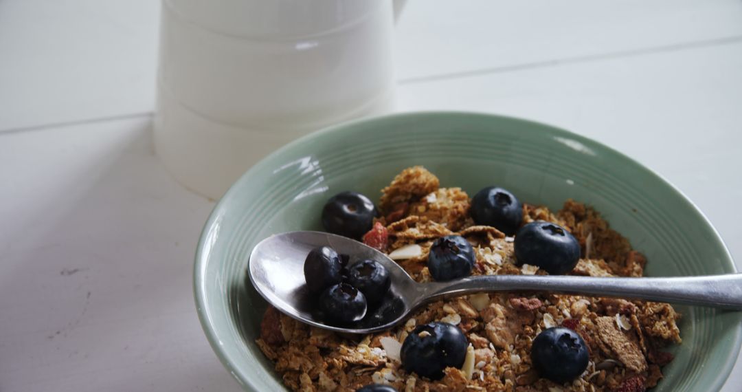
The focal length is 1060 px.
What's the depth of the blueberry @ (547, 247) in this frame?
It's roughly 29.5 centimetres from the lens.
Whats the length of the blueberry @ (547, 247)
I make the blueberry @ (547, 247) about 1.9 centimetres.
